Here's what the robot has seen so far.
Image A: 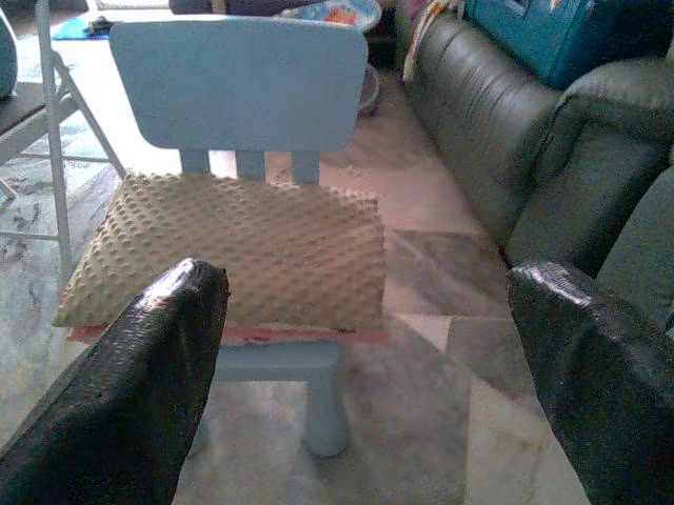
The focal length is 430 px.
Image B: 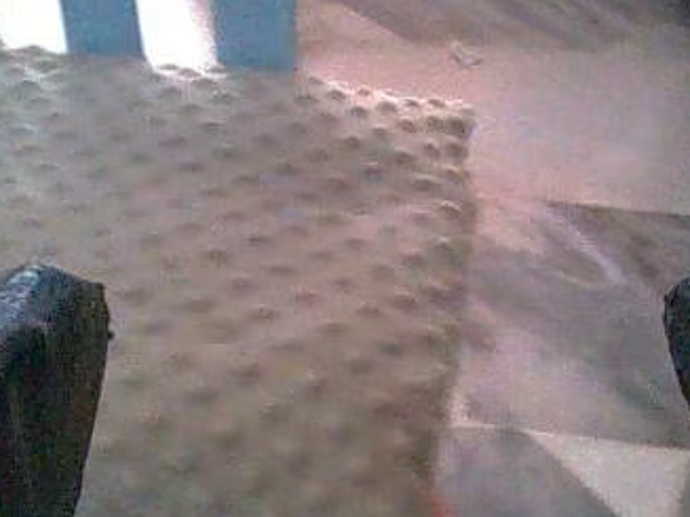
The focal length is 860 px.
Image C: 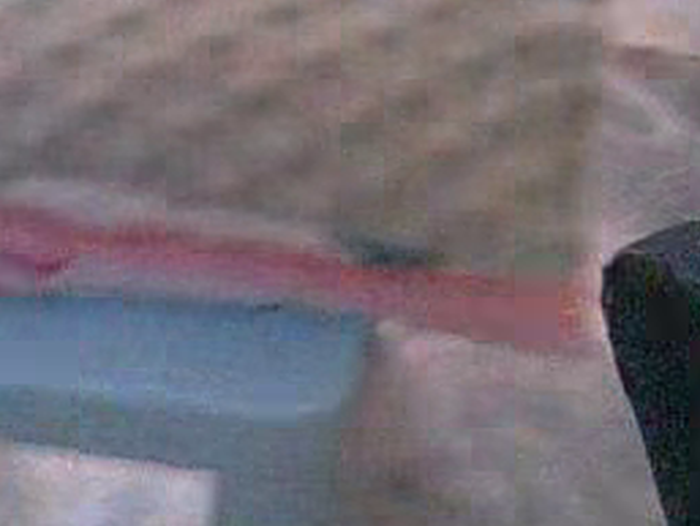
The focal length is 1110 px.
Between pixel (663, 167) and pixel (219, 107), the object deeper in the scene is pixel (663, 167).
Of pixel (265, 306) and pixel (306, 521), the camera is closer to pixel (265, 306).
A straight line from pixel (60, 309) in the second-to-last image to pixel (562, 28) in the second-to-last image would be 119.6 centimetres long.
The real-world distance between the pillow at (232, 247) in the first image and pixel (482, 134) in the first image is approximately 73.8 centimetres.
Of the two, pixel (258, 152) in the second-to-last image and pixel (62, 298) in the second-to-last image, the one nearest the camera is pixel (62, 298) in the second-to-last image.
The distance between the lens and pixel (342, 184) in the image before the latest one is 39.8 centimetres.
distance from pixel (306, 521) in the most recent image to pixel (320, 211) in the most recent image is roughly 16.7 centimetres
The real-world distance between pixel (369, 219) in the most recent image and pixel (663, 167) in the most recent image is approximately 62.7 centimetres.
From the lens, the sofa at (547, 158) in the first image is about 87.9 centimetres away.
